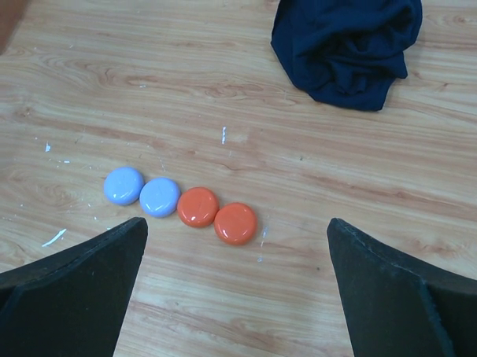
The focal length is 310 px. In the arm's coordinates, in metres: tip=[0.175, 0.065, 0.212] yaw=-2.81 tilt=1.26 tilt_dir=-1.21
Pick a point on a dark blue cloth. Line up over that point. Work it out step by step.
Dark blue cloth: pixel (340, 49)
Spot straight below the gripper: (260, 275)
Gap right in the image ≈ 0.107 m
Gap up in the image ≈ 0.262 m
Image right, in the arm's axes = (cos(yaw), sin(yaw)) = (cos(-2.81), sin(-2.81)) = (-0.946, -0.326)
Image up, in the arm's axes = (-sin(yaw), cos(yaw)) = (0.326, -0.946)
Move = gap right * image right + gap up * image up = 0.107 * (-0.946, -0.326) + 0.262 * (0.326, -0.946) = (-0.016, -0.283) m
Target = tip + move = (0.175, 0.065) + (-0.016, -0.283) = (0.159, -0.218) m
Distance to move = sqrt((-0.016)^2 + (-0.283)^2) = 0.283 m
Lined up before moving (within 0.02 m)? 0.283 >= 0.02, so no
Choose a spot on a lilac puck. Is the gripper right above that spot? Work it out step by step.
Lilac puck: pixel (123, 185)
Spot straight below the gripper: (260, 275)
Gap right in the image ≈ -0.165 m
Gap up in the image ≈ 0.107 m
Image right, in the arm's axes = (cos(yaw), sin(yaw)) = (cos(-2.81), sin(-2.81)) = (-0.946, -0.326)
Image up, in the arm's axes = (-sin(yaw), cos(yaw)) = (0.326, -0.946)
Move = gap right * image right + gap up * image up = -0.165 * (-0.946, -0.326) + 0.107 * (0.326, -0.946) = (0.191, -0.047) m
Target = tip + move = (0.175, 0.065) + (0.191, -0.047) = (0.366, 0.018) m
Distance to move = sqrt(0.191^2 + (-0.047)^2) = 0.197 m
Lined up (within 0.02 m)? 0.197 >= 0.02, so no
